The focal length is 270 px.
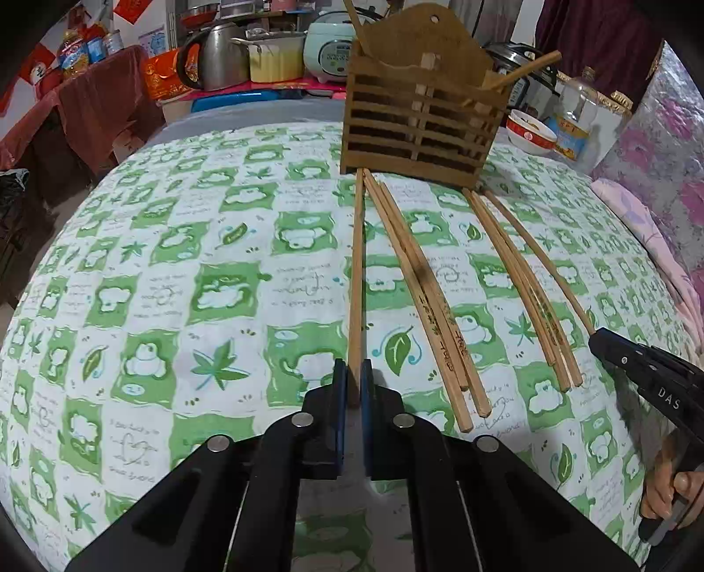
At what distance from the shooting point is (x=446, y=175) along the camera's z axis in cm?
23.8

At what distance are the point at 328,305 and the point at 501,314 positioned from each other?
0.370ft

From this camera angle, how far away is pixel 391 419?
0.080 metres

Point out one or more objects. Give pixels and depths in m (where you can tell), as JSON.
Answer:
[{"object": "kettle", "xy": [216, 57]}, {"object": "slatted wooden utensil holder", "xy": [418, 123], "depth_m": 0.199}, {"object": "rice cooker", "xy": [328, 53]}, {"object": "green-and-white tablecloth", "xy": [176, 286], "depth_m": 0.142}]

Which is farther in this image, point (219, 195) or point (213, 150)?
point (213, 150)

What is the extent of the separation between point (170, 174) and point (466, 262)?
30.8 centimetres

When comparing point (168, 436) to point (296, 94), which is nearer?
point (168, 436)

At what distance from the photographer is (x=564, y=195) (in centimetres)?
31.1

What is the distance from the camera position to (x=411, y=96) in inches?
6.97

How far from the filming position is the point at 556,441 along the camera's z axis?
0.110m

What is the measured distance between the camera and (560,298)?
0.579 feet

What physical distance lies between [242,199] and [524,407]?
245mm

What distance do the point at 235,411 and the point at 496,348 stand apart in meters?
0.146

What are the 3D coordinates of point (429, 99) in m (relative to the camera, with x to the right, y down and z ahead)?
(0.064, -0.170, 0.177)

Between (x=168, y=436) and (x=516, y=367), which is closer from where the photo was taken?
(x=168, y=436)

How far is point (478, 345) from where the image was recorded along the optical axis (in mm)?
145

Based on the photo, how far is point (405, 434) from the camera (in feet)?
0.237

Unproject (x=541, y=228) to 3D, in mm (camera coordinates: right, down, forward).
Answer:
(203, -77, 233)
